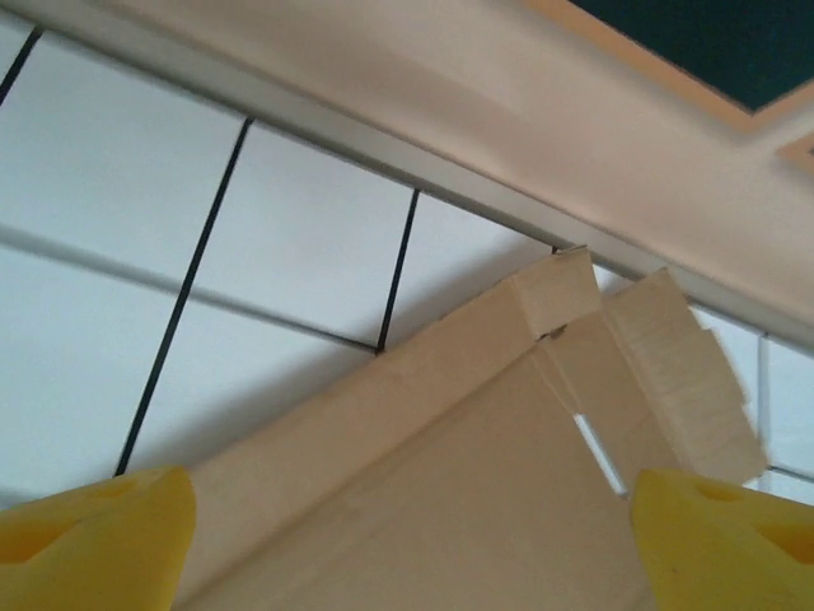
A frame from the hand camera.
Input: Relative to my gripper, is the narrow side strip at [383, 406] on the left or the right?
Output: left
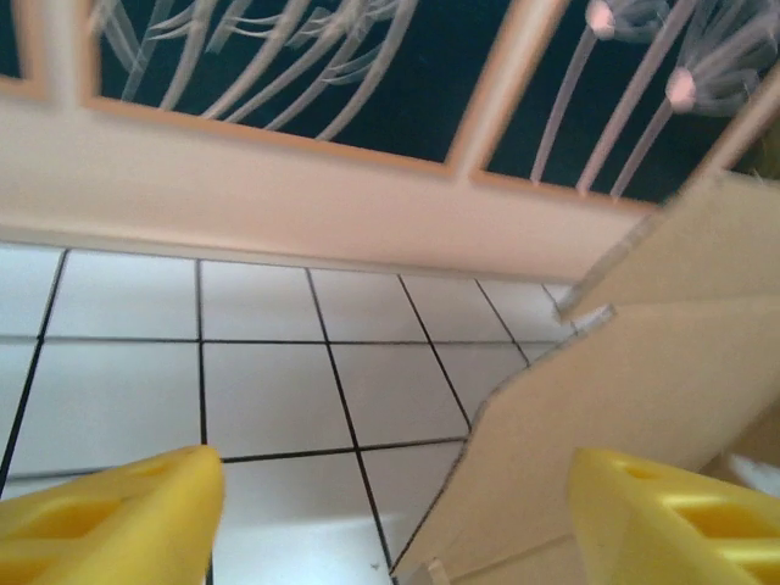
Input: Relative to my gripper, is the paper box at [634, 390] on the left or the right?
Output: right
